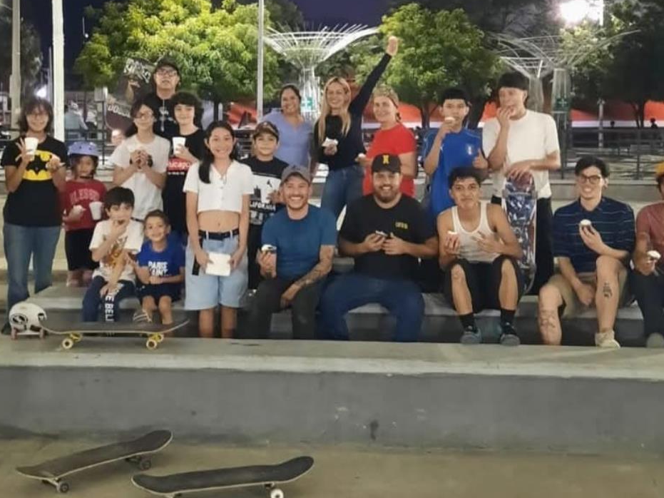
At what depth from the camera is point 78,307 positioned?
6161mm

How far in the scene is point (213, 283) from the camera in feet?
19.0

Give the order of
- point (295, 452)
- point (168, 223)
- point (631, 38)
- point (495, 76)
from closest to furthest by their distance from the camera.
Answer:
point (295, 452) < point (168, 223) < point (495, 76) < point (631, 38)

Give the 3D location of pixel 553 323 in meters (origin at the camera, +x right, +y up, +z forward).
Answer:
(1.31, -0.44, 5.60)

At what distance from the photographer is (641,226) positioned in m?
5.75

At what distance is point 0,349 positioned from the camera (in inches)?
207

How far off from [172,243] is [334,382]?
1562mm

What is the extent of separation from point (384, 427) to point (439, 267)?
4.50 ft

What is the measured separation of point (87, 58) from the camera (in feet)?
89.5

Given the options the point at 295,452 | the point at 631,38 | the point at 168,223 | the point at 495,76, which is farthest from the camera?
the point at 631,38

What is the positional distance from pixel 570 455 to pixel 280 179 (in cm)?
246

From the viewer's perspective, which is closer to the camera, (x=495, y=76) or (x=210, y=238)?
(x=210, y=238)

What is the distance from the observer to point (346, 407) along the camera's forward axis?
5.15 m

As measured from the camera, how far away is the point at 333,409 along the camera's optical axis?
5.16 metres

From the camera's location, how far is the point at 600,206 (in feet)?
19.0

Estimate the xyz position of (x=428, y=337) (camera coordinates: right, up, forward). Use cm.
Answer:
(63, -58, 619)

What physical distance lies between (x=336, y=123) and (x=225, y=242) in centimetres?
132

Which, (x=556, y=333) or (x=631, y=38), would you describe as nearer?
(x=556, y=333)

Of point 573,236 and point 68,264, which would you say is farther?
point 68,264

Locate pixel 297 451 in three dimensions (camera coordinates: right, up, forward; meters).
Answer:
(-0.19, -1.09, 5.07)

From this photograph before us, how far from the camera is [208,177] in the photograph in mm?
5788

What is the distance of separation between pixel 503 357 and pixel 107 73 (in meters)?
23.9

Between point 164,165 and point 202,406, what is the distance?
1.85 metres
